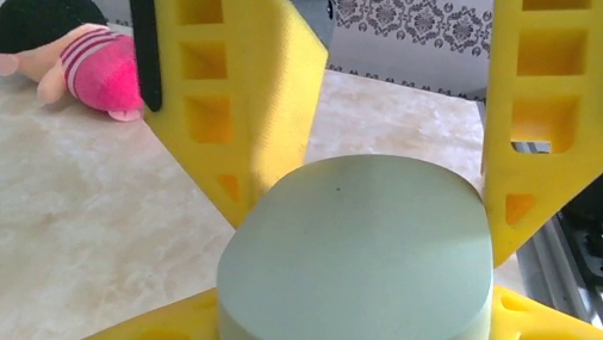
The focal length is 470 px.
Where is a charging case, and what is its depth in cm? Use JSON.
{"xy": [358, 266], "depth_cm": 6.6}
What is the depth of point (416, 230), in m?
0.074
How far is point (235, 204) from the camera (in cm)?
9.7
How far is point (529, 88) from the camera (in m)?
0.079
